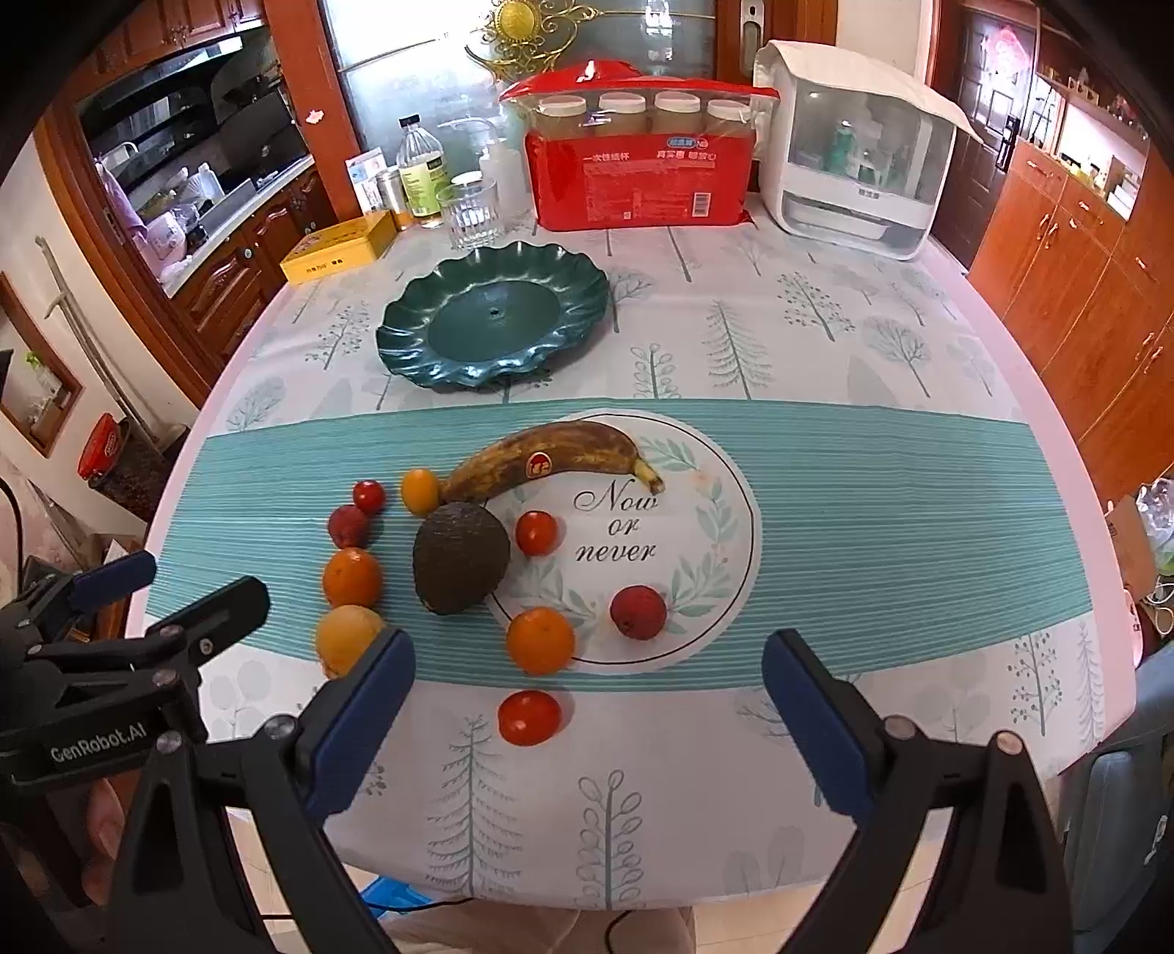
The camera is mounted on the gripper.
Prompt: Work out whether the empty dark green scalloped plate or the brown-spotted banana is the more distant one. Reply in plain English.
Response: Between the brown-spotted banana and the empty dark green scalloped plate, the one that lies farther from the camera is the empty dark green scalloped plate.

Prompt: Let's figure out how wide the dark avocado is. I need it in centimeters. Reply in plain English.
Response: Measured across, the dark avocado comes to 6.0 cm.

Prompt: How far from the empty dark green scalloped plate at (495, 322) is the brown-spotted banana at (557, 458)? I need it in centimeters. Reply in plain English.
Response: As the crow flies, the brown-spotted banana to the empty dark green scalloped plate is 20.1 cm.

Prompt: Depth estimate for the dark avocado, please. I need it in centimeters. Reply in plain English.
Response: Seen from the camera, the dark avocado lies at a depth of 24.7 cm.

